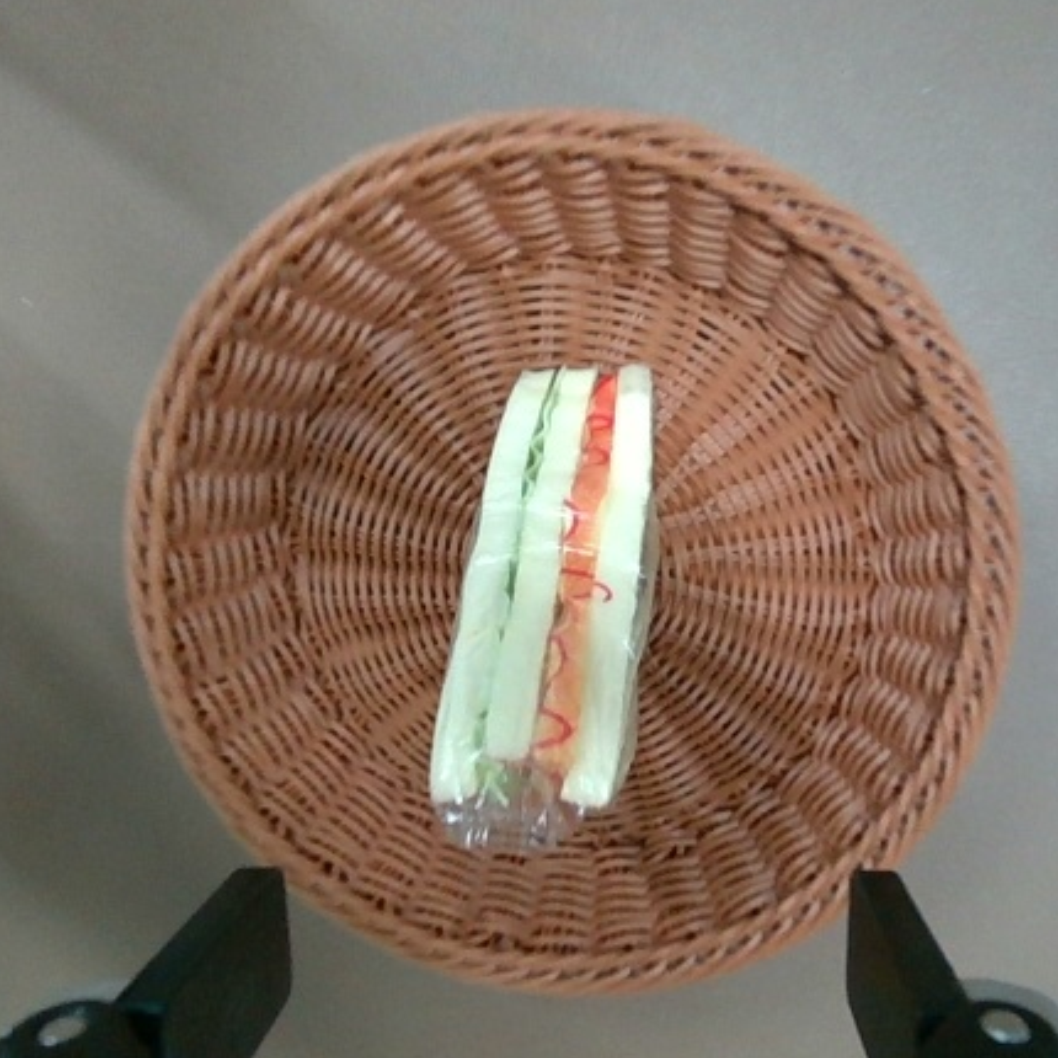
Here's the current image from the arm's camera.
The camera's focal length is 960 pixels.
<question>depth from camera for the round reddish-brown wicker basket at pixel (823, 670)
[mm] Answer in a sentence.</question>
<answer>The round reddish-brown wicker basket at pixel (823, 670) appears at a camera distance of 351mm.</answer>
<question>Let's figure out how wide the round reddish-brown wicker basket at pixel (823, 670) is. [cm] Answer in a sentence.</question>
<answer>The estimated width of the round reddish-brown wicker basket at pixel (823, 670) is 29.1cm.</answer>
